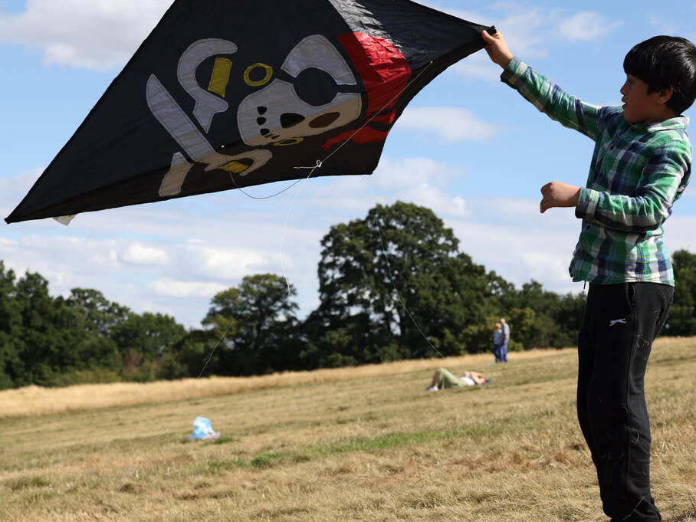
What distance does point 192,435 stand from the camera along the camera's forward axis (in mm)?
13973

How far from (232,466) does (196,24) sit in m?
5.49

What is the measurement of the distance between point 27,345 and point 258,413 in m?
61.4

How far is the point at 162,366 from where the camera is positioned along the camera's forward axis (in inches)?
2831

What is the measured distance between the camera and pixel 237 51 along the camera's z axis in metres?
4.57

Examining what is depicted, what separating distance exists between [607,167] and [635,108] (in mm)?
306

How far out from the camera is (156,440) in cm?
1479

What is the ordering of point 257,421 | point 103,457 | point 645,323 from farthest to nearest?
point 257,421
point 103,457
point 645,323

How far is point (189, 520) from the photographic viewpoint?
18.8ft

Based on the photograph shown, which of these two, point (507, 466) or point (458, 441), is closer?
point (507, 466)

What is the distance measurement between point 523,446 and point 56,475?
6.25 meters

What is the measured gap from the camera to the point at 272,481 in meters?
7.13

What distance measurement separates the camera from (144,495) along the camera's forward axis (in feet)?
23.8

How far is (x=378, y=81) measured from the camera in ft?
15.0

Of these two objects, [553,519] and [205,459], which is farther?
[205,459]

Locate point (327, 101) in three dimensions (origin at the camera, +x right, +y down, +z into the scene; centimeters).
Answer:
(-13, -101, 460)

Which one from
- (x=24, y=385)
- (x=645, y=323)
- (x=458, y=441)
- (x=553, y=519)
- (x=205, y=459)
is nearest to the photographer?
(x=645, y=323)

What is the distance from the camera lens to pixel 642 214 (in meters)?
3.09

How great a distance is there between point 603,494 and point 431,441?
186 inches

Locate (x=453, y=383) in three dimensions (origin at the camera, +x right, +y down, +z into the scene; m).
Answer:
(2.74, 3.18, 18.95)

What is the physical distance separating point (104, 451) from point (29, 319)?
220 ft

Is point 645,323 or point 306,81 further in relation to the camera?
point 306,81

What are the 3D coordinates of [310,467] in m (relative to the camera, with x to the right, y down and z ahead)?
(-0.38, 2.13, 7.60)
